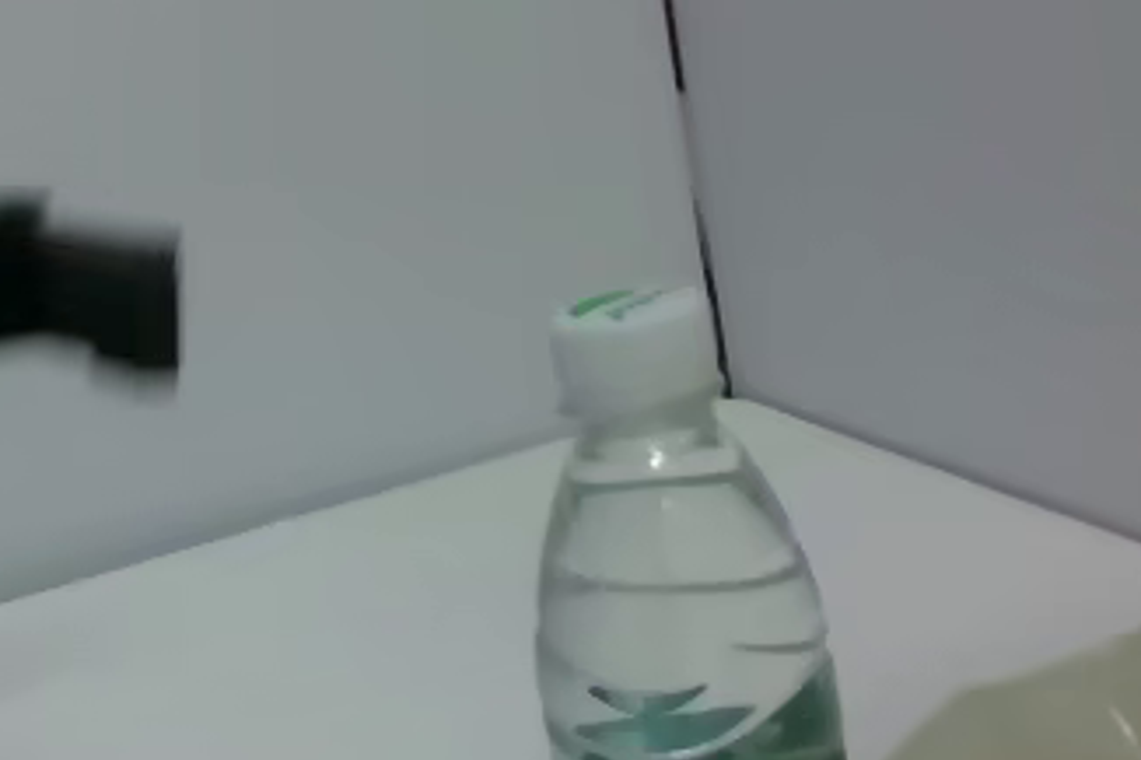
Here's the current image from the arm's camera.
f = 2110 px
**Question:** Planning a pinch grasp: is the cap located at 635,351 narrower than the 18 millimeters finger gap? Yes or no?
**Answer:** no

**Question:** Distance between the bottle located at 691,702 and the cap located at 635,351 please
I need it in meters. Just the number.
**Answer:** 0.070

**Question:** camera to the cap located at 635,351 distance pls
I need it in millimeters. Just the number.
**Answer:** 410

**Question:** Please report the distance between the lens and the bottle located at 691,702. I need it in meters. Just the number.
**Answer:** 0.416

